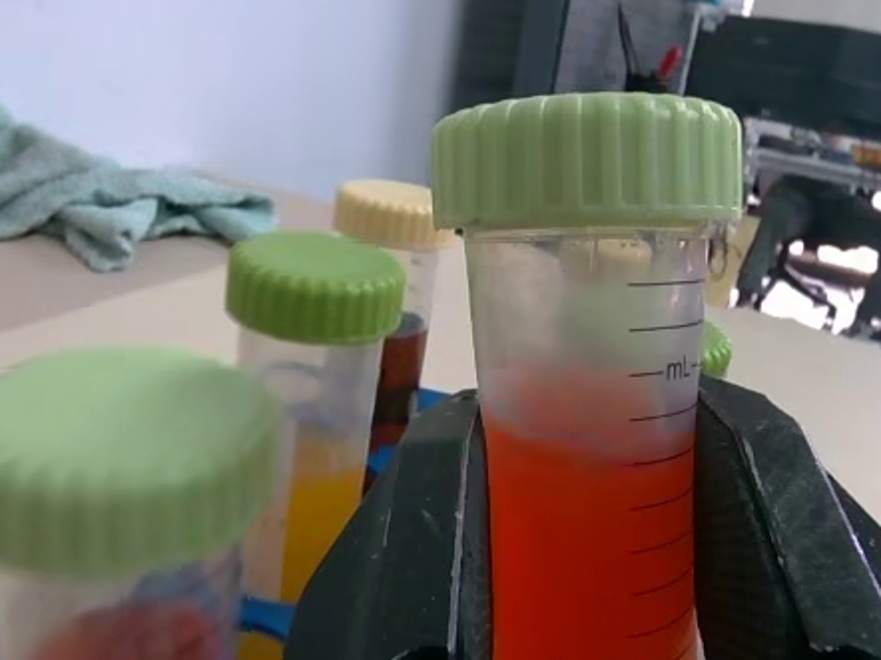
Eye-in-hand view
The ribbed green cap at (553, 158) measures 1.2 cm across.
At its longest, the ribbed green cap at (553, 158) measures roughly 3.2 cm.
In camera coordinates, the ribbed green cap at (553, 158) has a depth of 7.4 cm.
